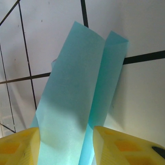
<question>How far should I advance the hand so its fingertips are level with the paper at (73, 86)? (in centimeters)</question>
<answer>Roughly 1.1 cm.</answer>
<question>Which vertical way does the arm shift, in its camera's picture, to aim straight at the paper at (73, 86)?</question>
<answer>Shift up.</answer>
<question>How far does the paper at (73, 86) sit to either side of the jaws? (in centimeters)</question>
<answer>Something like 0.5 cm right.</answer>
